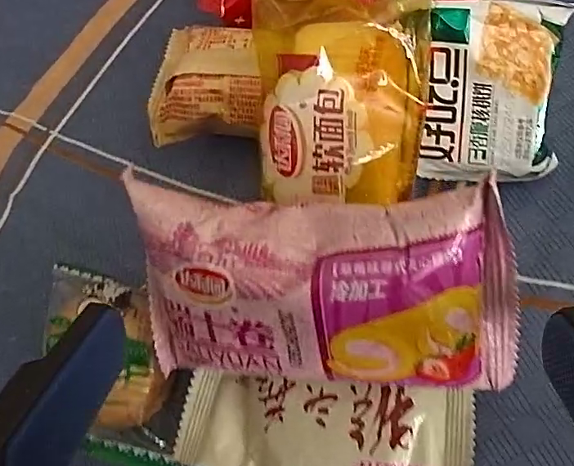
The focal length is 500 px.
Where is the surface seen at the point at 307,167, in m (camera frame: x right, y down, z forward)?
(0.006, -0.019, 0.141)

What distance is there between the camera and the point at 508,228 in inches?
6.70

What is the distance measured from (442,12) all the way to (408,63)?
0.085 feet

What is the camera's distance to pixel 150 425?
0.16 meters

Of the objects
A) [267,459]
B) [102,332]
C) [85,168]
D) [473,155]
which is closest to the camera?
[102,332]

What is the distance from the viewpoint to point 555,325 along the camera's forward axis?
9.7cm

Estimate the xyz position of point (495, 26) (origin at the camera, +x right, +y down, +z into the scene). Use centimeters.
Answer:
(6.9, -6.7, 14.6)

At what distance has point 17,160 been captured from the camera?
0.24 metres

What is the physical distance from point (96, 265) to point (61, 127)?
9.2 cm

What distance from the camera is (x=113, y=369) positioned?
4.07 inches

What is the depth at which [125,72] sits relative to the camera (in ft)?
0.83

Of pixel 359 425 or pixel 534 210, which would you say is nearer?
pixel 359 425

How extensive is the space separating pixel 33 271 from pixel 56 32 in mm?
176

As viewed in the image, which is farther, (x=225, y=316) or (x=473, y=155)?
(x=473, y=155)

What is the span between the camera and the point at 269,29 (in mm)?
144

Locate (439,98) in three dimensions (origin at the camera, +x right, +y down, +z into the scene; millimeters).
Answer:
(52, -45, 161)

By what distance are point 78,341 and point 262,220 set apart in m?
0.06

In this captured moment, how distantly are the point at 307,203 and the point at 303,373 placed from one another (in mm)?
48

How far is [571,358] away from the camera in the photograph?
0.296 ft

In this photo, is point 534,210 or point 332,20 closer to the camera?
point 332,20

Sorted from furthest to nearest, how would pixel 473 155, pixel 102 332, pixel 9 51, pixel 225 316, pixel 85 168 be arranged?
pixel 9 51
pixel 85 168
pixel 473 155
pixel 225 316
pixel 102 332

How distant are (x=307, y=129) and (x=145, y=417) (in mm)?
108

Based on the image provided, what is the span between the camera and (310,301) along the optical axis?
11.1cm
